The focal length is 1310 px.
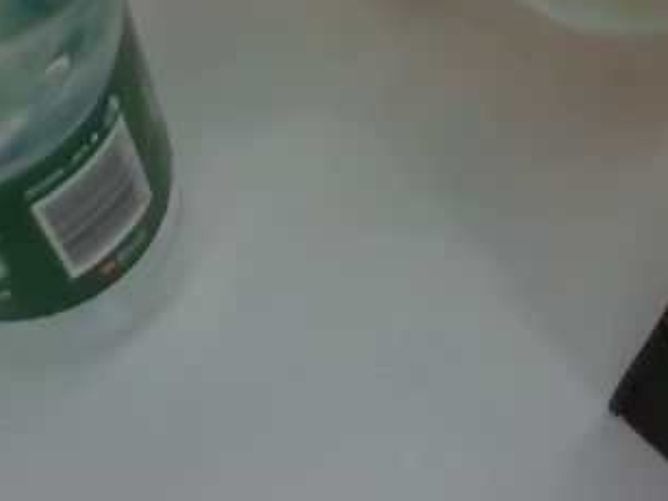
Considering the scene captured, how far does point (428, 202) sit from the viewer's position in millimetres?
277

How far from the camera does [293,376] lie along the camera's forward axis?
0.263 meters

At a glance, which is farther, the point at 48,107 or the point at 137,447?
the point at 137,447

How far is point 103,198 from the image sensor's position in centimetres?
21.2

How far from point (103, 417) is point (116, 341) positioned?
0.054 feet

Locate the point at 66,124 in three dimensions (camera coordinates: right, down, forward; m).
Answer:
(-0.039, -0.018, 0.190)

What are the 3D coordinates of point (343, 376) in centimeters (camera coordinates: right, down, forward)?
(0.2, 2.5, 26.2)

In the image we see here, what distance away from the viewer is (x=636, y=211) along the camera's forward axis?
27.5 cm

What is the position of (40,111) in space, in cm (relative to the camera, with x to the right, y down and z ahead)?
(-4.2, -2.0, 18.4)

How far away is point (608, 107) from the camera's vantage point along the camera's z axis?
0.285 m

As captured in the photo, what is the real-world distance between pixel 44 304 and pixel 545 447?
0.328 ft

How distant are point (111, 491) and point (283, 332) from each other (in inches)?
1.84

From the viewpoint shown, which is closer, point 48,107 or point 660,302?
point 48,107

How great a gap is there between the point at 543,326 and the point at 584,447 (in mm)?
26

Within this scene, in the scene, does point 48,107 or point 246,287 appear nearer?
point 48,107

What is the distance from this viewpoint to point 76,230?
0.698 feet

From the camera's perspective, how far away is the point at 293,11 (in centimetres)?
29.7

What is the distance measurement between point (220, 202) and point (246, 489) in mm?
62

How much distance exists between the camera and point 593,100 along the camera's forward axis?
0.936 ft

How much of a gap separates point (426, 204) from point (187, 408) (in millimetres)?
66

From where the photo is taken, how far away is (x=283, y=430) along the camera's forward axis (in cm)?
25.8
